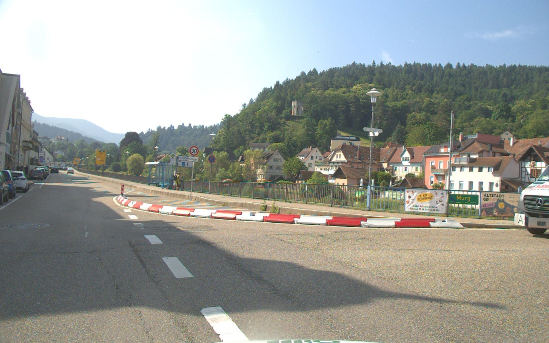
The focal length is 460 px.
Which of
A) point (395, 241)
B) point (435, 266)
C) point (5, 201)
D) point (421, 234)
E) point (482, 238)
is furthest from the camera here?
point (5, 201)

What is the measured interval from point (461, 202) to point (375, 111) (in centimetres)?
440

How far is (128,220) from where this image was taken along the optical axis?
14.1 metres

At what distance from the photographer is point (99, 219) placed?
1401 cm

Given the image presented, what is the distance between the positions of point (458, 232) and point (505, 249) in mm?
2764

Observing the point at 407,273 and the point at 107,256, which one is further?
the point at 107,256

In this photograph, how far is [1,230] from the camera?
11.0 meters

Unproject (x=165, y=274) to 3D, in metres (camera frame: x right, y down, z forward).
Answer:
(-1.60, 1.43, 6.52)

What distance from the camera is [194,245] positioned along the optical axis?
9027 mm

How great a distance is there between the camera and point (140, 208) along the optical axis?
1884 centimetres

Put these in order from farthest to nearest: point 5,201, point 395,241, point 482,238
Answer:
point 5,201 > point 482,238 > point 395,241

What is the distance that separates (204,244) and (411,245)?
425 cm

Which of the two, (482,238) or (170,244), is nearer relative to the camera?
(170,244)

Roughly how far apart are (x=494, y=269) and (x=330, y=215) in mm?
6991

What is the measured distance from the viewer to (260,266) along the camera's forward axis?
737 cm

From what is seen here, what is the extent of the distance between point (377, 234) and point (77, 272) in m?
7.26

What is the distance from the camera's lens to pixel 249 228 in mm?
12202

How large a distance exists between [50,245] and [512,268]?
8101mm

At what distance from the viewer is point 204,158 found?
28.6 metres

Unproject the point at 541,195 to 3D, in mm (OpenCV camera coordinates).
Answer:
(6735, 666, 11851)

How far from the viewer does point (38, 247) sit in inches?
335

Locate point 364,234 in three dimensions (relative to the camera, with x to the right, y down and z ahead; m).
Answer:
(2.08, 1.54, 11.26)

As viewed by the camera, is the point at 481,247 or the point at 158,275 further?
the point at 481,247
